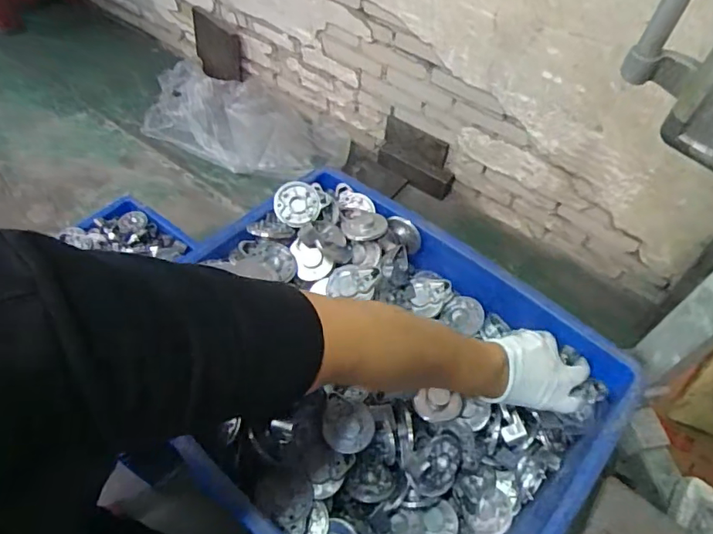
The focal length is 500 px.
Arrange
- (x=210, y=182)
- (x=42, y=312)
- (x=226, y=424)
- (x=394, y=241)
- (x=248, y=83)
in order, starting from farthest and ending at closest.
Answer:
(x=248, y=83), (x=210, y=182), (x=394, y=241), (x=226, y=424), (x=42, y=312)

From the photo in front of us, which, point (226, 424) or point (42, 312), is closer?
point (42, 312)

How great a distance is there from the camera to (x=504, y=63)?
1291 mm

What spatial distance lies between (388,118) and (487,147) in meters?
0.36

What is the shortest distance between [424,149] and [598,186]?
550 millimetres

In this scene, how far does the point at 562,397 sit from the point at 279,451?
13.03 inches

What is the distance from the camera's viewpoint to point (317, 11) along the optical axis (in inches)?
60.76

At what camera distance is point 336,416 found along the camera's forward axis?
2.010 ft

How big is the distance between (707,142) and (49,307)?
49.5cm

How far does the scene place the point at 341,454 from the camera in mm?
608

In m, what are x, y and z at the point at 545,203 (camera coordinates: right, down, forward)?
(0.572, -0.193, 1.523)

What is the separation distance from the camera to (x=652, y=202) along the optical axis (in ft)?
4.25

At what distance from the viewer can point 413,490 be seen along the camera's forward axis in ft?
2.06

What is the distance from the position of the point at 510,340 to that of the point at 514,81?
0.96 meters

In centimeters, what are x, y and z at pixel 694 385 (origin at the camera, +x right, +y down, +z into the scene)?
(81.6, 28.7, 121.6)

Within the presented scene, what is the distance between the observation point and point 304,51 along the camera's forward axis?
66.71 inches

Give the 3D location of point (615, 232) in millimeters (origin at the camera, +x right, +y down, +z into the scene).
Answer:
(736, -98, 1432)

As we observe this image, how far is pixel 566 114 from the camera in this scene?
50.38 inches

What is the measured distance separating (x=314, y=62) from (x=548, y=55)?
794mm

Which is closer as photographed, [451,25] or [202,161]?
[451,25]

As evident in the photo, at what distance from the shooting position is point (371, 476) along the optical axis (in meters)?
0.64

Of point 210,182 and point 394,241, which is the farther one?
point 210,182

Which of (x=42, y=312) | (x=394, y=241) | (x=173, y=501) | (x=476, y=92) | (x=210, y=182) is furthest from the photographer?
(x=210, y=182)
